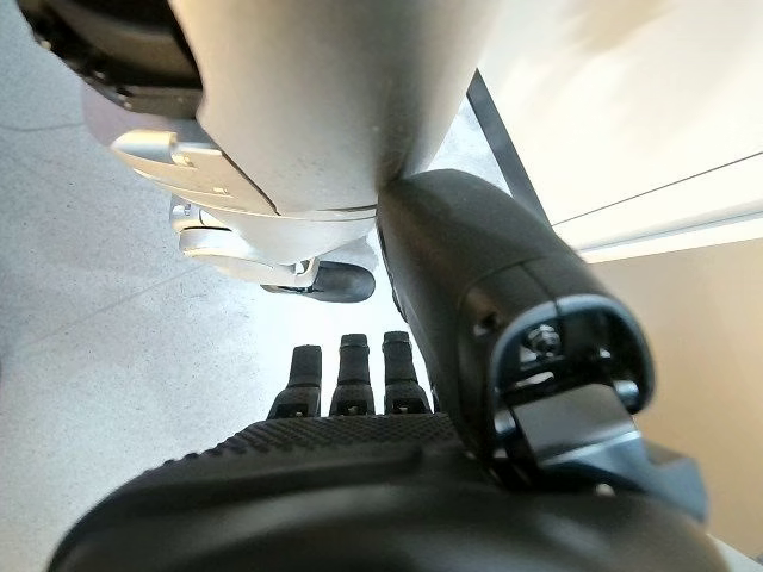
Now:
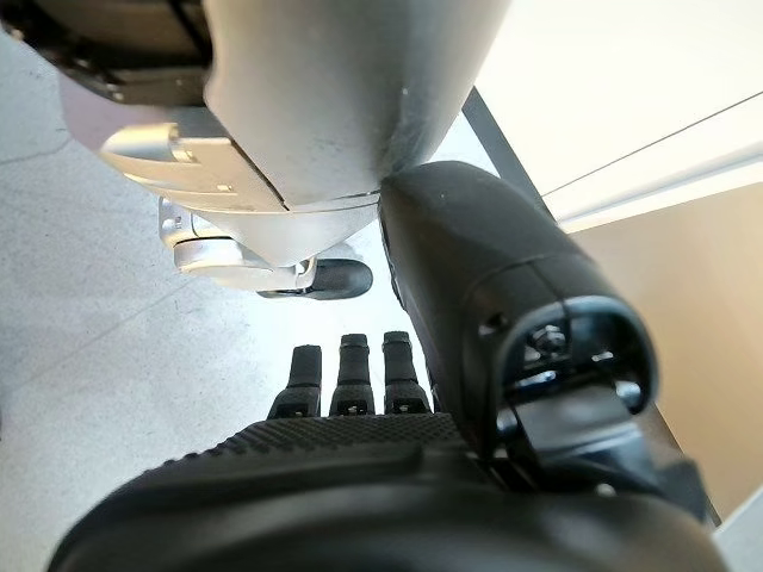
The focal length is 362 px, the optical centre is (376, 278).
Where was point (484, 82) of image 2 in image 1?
[507, 108]
